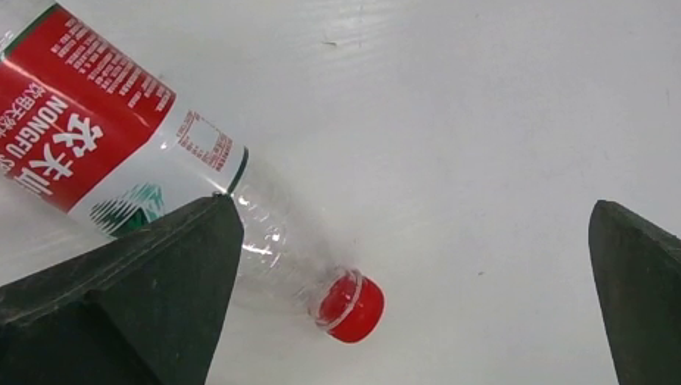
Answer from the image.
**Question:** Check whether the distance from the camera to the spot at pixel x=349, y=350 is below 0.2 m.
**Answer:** No.

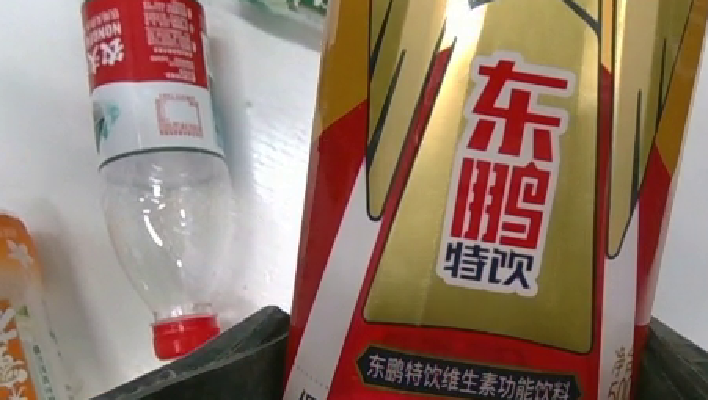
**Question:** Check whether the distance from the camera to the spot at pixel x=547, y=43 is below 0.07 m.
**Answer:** No.

